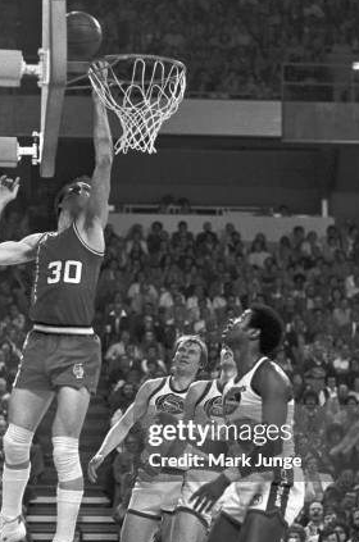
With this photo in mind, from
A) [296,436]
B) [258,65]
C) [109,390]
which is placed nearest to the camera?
[296,436]

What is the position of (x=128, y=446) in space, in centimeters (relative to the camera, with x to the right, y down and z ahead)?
(-63, 220, 1765)

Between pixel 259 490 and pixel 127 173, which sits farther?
pixel 127 173

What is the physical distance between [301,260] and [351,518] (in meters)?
9.54

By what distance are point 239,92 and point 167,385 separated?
17.0m

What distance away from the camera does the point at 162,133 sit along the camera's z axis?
28474 mm

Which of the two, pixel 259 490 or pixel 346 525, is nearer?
pixel 259 490

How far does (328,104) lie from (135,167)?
6193 mm

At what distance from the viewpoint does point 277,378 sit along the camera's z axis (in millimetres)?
8705

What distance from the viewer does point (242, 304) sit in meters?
24.2

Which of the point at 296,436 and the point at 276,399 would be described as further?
the point at 296,436

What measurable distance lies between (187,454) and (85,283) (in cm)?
185

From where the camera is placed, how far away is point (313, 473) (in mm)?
17106

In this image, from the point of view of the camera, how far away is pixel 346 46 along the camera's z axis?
28.8 meters

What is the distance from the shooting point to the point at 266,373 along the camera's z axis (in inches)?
344

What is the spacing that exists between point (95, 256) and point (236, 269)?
52.9 feet

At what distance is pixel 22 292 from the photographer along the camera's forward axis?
928 inches

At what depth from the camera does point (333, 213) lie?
31.7 meters

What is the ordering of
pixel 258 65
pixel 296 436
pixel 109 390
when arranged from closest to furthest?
pixel 296 436 < pixel 109 390 < pixel 258 65

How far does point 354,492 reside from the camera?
56.3 feet

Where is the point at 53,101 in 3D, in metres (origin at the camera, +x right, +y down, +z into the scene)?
(-0.74, -0.99, 8.35)

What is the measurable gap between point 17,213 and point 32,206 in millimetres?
501

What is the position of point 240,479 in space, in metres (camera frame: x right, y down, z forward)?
(0.37, 1.28, 8.64)
